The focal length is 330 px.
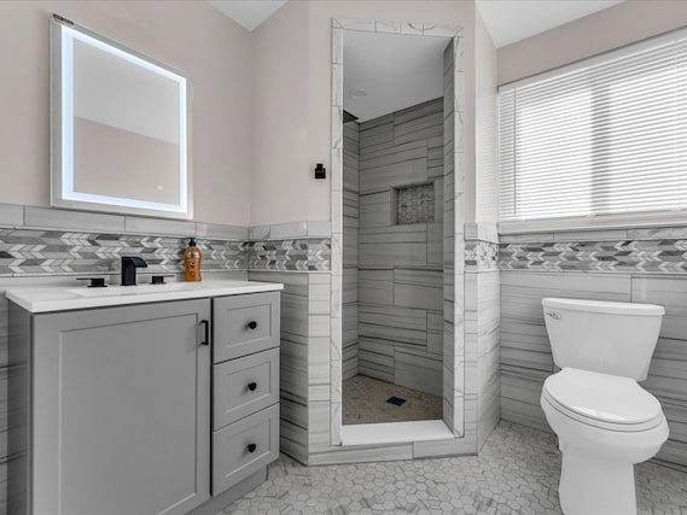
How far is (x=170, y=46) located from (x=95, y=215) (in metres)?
0.96

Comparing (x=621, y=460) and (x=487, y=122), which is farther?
(x=487, y=122)

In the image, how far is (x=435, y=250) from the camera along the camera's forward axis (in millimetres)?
2503

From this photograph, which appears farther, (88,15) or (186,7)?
(186,7)

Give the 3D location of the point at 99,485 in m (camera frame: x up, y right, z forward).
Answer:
(-0.71, -0.75, 1.04)

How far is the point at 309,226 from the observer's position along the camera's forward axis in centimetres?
174

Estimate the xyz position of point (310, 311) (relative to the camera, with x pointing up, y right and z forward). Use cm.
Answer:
(-28, -17, 172)

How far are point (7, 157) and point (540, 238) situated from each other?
2605mm

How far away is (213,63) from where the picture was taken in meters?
1.90

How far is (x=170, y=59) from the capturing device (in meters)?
1.72

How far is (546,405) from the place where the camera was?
54.9 inches

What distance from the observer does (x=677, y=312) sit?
5.48 ft

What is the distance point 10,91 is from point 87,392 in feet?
3.76

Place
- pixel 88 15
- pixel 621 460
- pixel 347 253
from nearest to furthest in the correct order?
1. pixel 621 460
2. pixel 88 15
3. pixel 347 253

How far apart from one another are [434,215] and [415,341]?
1.00m

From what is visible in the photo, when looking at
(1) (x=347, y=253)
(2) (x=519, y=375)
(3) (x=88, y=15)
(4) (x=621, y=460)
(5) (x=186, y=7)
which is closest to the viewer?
(4) (x=621, y=460)

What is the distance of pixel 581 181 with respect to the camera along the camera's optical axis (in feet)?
6.33

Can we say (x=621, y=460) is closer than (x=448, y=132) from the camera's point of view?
Yes

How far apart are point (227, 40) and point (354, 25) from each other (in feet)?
2.58

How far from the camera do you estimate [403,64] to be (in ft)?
6.62

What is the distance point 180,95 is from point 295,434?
1.89 m

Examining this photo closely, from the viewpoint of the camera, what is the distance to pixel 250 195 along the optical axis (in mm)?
2063

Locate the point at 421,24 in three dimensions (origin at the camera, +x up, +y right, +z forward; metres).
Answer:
(1.24, 0.42, 1.76)
